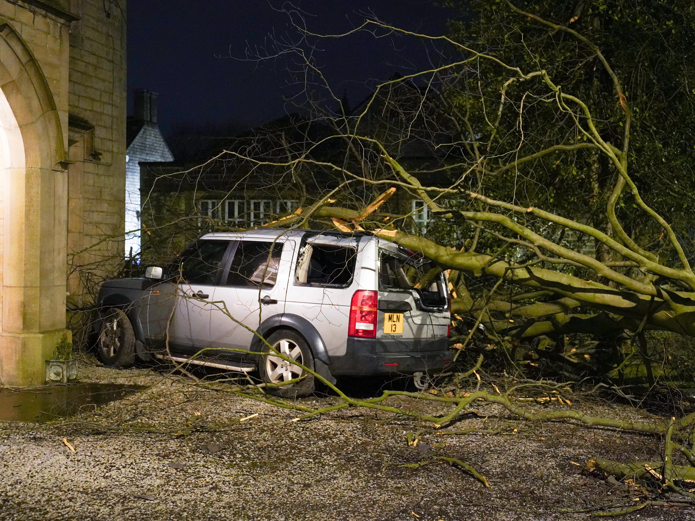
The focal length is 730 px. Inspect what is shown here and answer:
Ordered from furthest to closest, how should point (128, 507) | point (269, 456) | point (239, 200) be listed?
1. point (239, 200)
2. point (269, 456)
3. point (128, 507)

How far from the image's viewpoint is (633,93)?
10.3 m

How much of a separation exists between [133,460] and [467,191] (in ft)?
14.0

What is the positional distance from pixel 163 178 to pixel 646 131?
1754 centimetres

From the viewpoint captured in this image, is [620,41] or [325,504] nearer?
[325,504]

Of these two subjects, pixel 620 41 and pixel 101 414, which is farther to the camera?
pixel 620 41

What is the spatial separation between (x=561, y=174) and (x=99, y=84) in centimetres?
780

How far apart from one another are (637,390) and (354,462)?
516cm

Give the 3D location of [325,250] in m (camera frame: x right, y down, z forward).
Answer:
(-0.25, -0.11, 8.23)

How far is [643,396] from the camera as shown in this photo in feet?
30.2

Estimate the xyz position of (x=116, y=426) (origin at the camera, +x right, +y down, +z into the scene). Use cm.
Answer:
(-210, 151, 669)

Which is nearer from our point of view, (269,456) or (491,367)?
(269,456)

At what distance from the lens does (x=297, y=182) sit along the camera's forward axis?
9.63 m

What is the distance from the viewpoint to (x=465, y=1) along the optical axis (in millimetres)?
11678

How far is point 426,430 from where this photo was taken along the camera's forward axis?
268 inches

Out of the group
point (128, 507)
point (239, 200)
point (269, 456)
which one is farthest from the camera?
point (239, 200)

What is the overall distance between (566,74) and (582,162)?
1.30 metres

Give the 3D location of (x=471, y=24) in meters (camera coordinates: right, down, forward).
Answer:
(1.91, -3.64, 11.32)

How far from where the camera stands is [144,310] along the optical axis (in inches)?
376

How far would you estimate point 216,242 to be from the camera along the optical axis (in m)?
9.10

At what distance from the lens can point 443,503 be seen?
4921 millimetres

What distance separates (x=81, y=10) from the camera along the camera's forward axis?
1207 centimetres

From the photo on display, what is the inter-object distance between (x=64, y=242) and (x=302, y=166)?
9.22 meters
